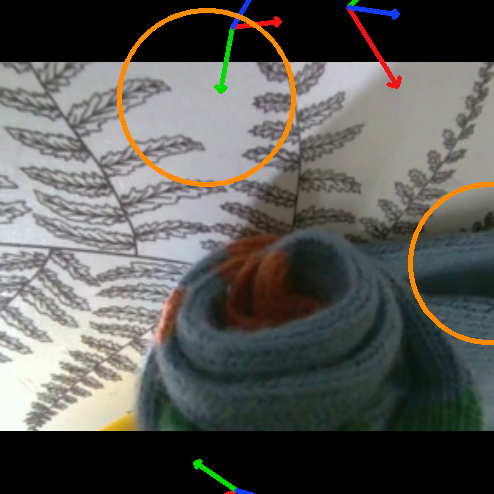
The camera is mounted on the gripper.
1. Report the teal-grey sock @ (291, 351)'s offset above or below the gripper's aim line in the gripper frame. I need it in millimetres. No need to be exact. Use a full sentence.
In tool coordinates, the vertical delta from the gripper's pointing axis to the teal-grey sock @ (291, 351) is 30 mm up.
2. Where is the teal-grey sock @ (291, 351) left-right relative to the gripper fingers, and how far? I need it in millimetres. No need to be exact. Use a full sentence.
To be in line with the teal-grey sock @ (291, 351), the fingertips should slide 3 mm to the right.
